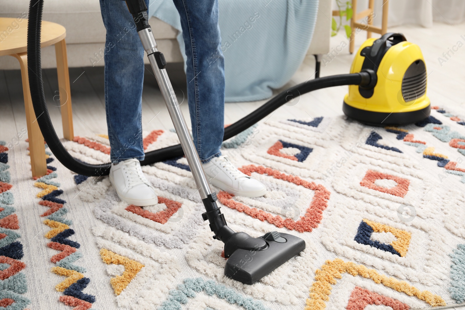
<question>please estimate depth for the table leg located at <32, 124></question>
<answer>approximately 2.23 m</answer>
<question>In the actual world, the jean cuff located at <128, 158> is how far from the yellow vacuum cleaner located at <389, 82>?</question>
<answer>approximately 1.10 m</answer>
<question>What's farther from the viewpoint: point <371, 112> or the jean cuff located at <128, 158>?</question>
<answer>point <371, 112></answer>
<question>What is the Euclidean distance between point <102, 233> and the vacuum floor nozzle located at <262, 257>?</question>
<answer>approximately 0.52 m</answer>
